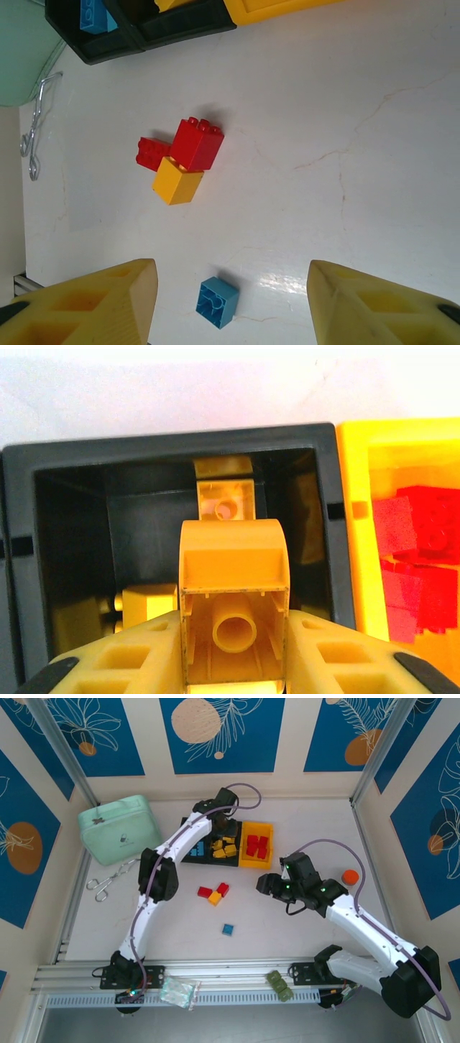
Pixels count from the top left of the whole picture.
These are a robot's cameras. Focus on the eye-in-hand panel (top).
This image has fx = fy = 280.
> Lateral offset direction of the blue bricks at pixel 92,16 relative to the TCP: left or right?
Left.
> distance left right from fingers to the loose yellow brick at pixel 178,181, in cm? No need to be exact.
Left: 5 cm.
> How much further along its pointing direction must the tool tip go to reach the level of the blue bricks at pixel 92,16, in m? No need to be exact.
0.31 m.
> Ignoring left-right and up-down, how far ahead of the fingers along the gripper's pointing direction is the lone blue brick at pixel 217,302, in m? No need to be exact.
0.12 m.
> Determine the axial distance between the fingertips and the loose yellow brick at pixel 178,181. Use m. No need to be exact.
0.17 m.
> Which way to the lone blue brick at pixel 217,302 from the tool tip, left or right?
Left.
